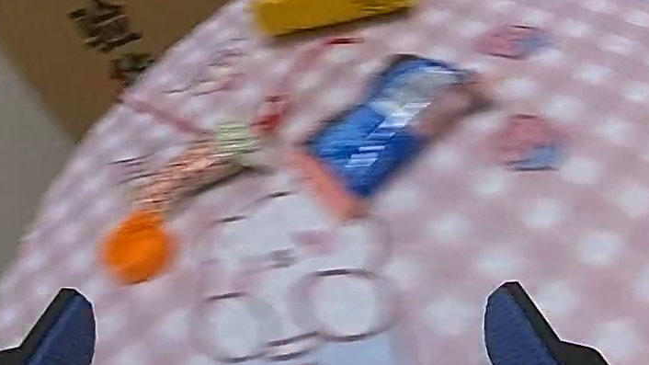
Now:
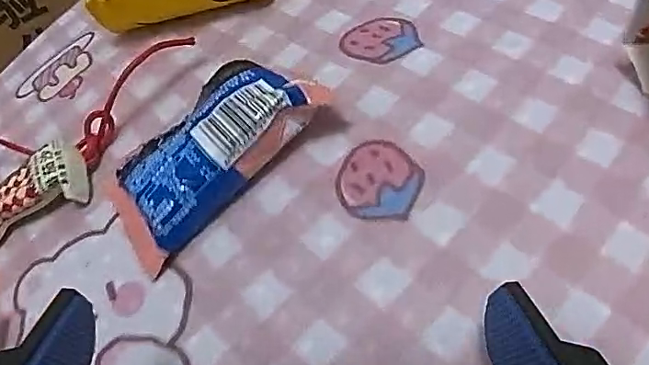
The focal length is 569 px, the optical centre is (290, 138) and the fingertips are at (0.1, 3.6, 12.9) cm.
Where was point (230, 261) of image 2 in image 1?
[414, 207]
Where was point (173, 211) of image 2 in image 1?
[375, 165]
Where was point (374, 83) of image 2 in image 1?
[511, 73]
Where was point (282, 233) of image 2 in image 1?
[454, 184]
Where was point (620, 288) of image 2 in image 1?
out of view
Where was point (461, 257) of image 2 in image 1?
[598, 194]
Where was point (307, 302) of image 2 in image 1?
[482, 232]
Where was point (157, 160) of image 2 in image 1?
[345, 129]
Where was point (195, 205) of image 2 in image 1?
[390, 161]
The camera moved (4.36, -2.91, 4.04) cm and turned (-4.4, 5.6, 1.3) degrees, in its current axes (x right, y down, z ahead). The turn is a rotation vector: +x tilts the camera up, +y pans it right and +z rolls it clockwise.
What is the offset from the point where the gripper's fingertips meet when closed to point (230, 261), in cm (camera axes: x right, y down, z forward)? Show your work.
Match in image 1: (414, 207)
Lens distortion: small
Without the rotation = (414, 207) rotated by (4.4, -5.6, -1.3) degrees = (357, 160)
Shift in x = 357 - 230 = 127 px
Pixels from centre = 357 - 290 = 67 px
Depth = (focal length * move right - pixels from centre * move ahead) / shift = (569 * 4.36 - 67 * 4.04) / 127 = (2480.84 - 270.68) / 127 = 2210.16 / 127 = 17.4 cm
Right of the camera = (x - centre x) * depth / focal length = (230 - 290) * 17.4 / 569 = -1.8 cm
Down from the camera = (y - centre y) * depth / focal length = (261 - 138) * 17.4 / 569 = 3.8 cm
Offset = (right, down, depth) - fingertips = (-1.8, 3.8, 17.4) - (0.1, 3.6, 12.9) = (-1.9, 0.2, 4.5) cm
If I closed now, would that point be between the fingertips? no
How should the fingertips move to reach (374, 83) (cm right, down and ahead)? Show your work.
Match in image 1: (511, 73)
Lens distortion: too large to triangulate
Estimated depth: about 20.1 cm
Right of the camera = (x - centre x) * depth / focal length = (374 - 290) * 20.1 / 569 = 3.0 cm
Down from the camera = (y - centre y) * depth / focal length = (83 - 138) * 20.1 / 569 = -1.9 cm
Offset = (right, down, depth) - fingertips = (3.0, -1.9, 20.1) - (0.1, 3.6, 12.9) = (2.9, -5.5, 7.2) cm
If I closed now, would that point be between the fingertips? no
